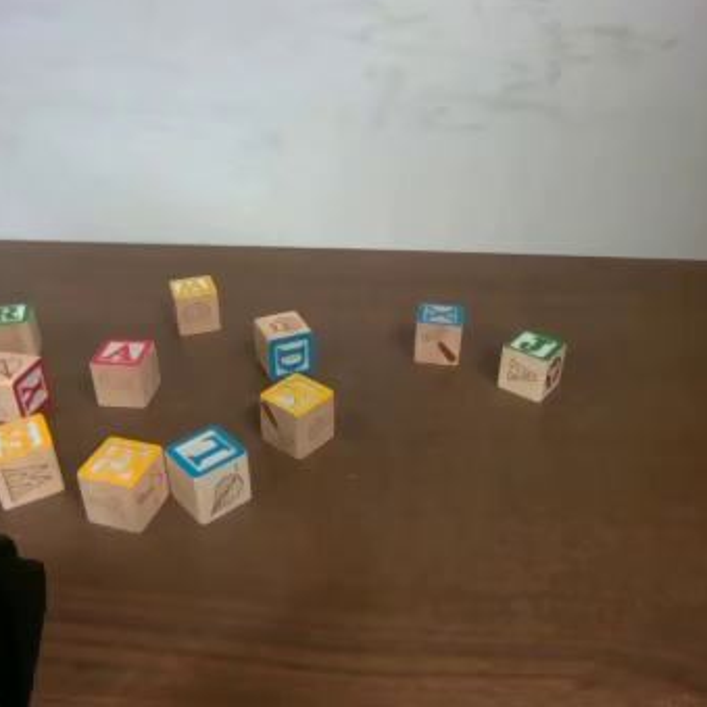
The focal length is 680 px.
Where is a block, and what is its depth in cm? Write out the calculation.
Pixel: (124, 370)
Edge pixels: (92, 373), (159, 373)
Span in pixels = 159 - 92 = 67 px
Physical span ≈ 3.9 cm
Depth = focal length * physical span / span in pixels = 680 * 3.9 / 67 = 39.6 cm
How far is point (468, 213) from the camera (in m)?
0.62
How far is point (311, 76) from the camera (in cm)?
56.5
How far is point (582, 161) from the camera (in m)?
0.60
